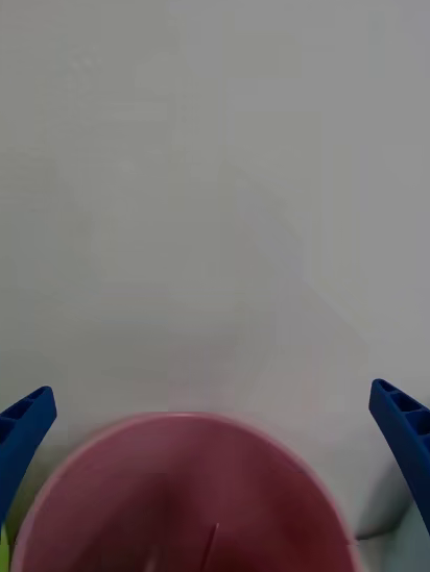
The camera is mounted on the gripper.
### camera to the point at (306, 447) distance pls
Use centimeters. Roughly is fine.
The point at (306, 447) sits about 33cm away.

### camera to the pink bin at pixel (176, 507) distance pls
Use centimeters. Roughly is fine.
The pink bin at pixel (176, 507) sits about 29cm away.

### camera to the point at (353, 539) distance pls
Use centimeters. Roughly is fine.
The point at (353, 539) sits about 21cm away.

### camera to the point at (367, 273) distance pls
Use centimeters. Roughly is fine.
The point at (367, 273) sits about 26cm away.

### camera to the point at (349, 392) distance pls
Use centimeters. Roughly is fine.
The point at (349, 392) sits about 31cm away.

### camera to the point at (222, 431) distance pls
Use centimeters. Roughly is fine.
The point at (222, 431) sits about 27cm away.

